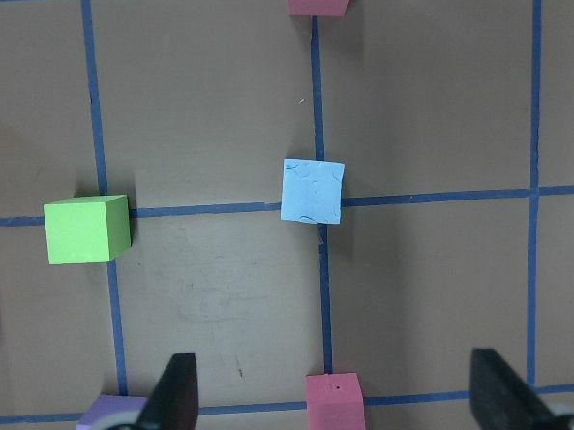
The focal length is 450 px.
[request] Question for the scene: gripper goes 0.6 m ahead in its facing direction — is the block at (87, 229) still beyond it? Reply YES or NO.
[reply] NO
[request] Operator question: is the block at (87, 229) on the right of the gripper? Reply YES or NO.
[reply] NO
